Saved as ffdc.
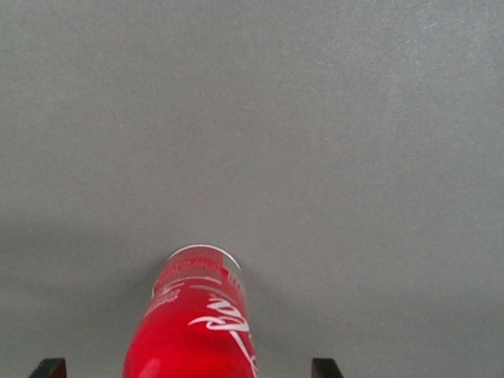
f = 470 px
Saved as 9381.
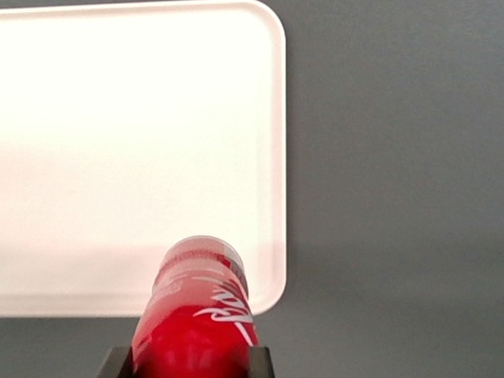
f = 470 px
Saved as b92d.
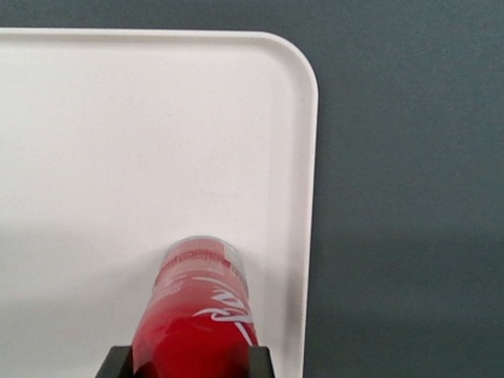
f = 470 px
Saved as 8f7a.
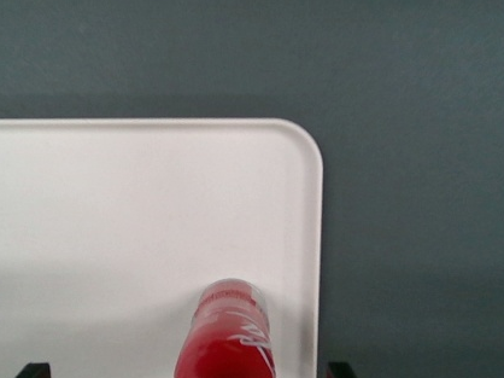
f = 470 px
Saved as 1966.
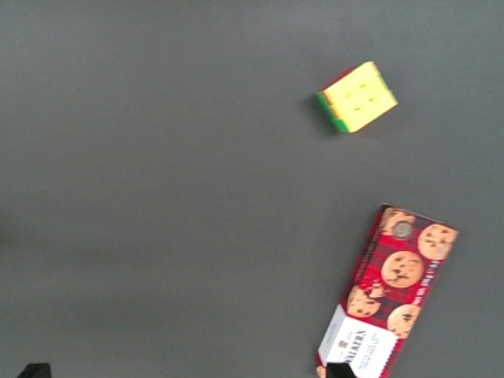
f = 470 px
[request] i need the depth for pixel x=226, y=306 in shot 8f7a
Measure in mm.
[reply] The depth is 275 mm.
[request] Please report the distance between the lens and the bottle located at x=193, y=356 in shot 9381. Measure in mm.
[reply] The camera is 153 mm from the bottle located at x=193, y=356 in shot 9381.
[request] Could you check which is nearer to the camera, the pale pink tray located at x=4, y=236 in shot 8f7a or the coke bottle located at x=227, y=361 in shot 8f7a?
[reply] Going with the coke bottle.
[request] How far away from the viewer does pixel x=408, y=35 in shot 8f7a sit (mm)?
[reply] Around 335 mm.
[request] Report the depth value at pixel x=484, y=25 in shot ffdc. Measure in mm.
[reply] I'd say 280 mm.
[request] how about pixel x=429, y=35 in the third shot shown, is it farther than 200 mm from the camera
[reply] Yes
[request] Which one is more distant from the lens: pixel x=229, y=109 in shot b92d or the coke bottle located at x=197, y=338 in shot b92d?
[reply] Farther: pixel x=229, y=109 in shot b92d
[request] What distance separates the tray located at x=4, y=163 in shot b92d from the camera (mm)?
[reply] 263 mm.
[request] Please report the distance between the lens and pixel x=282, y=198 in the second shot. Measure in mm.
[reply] 412 mm, roughly.
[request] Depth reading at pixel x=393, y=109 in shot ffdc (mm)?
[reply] Looks like 281 mm.
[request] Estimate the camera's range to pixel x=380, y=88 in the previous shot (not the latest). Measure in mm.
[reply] 336 mm or so.
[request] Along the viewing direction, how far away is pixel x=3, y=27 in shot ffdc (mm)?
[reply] 254 mm, roughly.
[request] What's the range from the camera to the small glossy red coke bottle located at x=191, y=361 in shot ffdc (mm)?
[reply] Roughly 156 mm from the viewpoint.
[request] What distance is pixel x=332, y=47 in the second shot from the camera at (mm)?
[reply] Maybe 397 mm.
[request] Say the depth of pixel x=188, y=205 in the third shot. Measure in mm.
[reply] Roughly 276 mm.
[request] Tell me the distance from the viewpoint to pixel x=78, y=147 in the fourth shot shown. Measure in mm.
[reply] Somewhere near 328 mm.
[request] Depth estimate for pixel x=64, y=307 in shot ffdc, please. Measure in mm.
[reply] It's roughly 277 mm from the lens.
